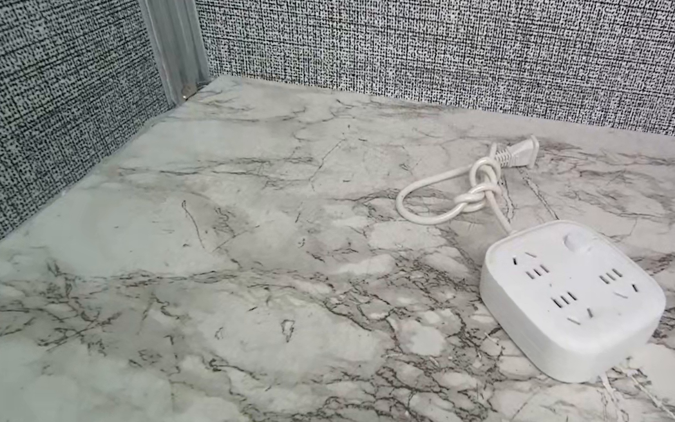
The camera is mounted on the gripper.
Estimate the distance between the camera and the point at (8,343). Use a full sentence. From the lens, the point at (8,343) is about 289 mm away.
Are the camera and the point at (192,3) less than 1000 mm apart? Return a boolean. True
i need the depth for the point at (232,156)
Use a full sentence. The camera is separated from the point at (232,156) by 438 mm.
